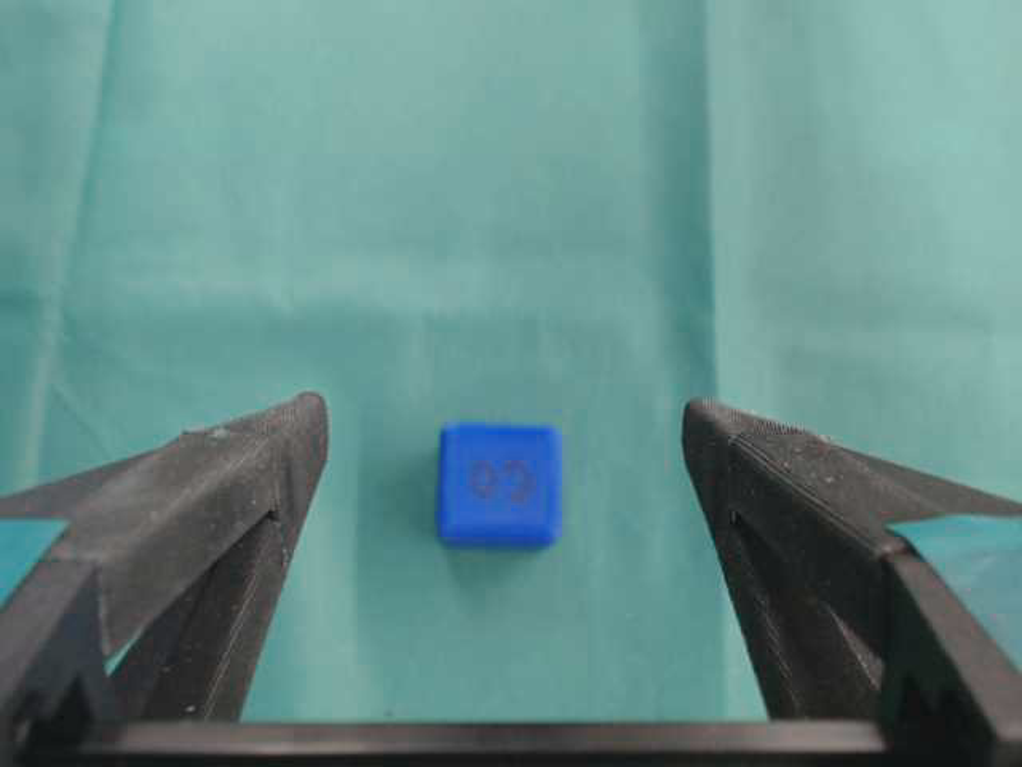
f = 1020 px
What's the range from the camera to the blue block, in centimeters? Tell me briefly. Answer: Roughly 32.0cm.
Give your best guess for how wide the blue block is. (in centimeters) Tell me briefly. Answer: Just about 3.8cm.
